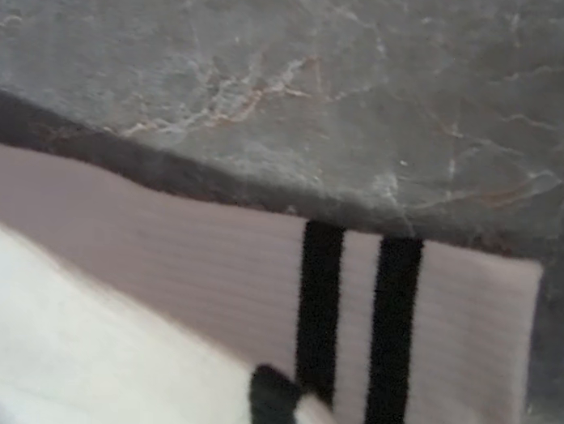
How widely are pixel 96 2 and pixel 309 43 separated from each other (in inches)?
2.19

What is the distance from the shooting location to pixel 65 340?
14.6 centimetres

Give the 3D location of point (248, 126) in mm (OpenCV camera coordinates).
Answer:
(-7, -19, 131)

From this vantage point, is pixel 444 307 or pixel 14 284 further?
pixel 14 284

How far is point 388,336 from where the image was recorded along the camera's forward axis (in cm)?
12.5

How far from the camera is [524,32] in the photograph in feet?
0.342

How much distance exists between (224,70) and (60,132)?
0.050m

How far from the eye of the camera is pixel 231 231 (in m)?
0.135

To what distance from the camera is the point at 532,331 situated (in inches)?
4.55

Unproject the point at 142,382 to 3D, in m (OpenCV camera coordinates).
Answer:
(-0.033, 0.039, 0.142)

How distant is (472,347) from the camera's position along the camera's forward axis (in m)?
0.120

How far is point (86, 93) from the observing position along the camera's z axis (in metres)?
0.146

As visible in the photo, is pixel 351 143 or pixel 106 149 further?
pixel 106 149

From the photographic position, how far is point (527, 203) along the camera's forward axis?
0.111 metres

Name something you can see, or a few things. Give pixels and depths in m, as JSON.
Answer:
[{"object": "matching sock", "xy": [457, 314], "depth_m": 0.120}]

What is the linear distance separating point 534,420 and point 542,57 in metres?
0.075

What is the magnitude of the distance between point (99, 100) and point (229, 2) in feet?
0.140

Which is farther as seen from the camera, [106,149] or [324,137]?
[106,149]
